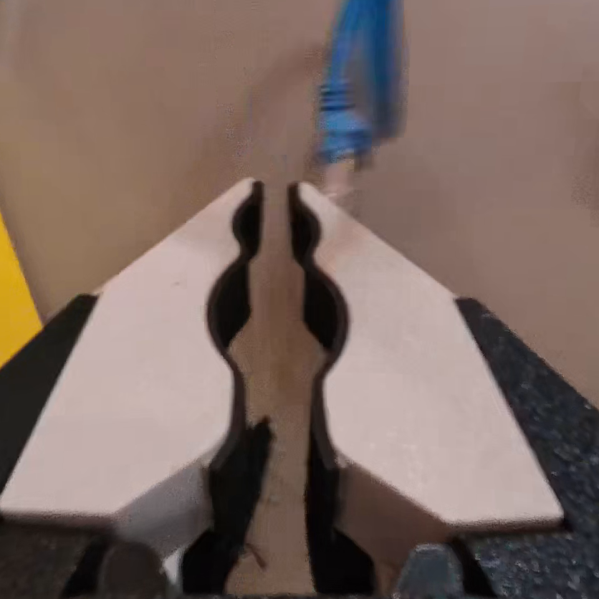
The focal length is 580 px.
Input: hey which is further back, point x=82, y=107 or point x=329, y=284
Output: point x=82, y=107
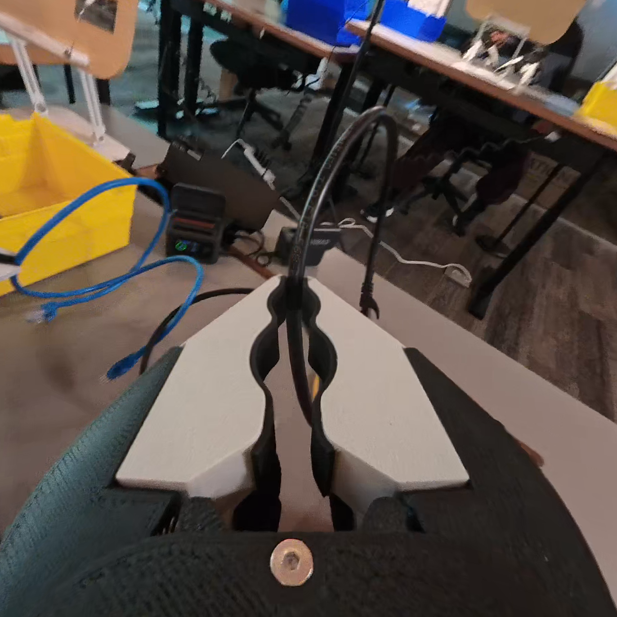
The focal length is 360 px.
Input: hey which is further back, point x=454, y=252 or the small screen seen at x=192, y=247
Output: point x=454, y=252
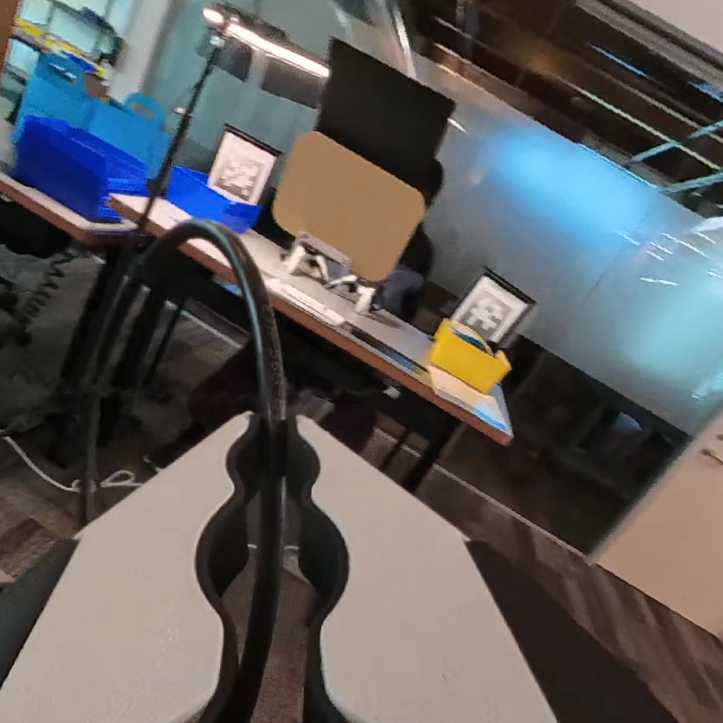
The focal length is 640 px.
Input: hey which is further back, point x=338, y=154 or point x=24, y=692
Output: point x=338, y=154
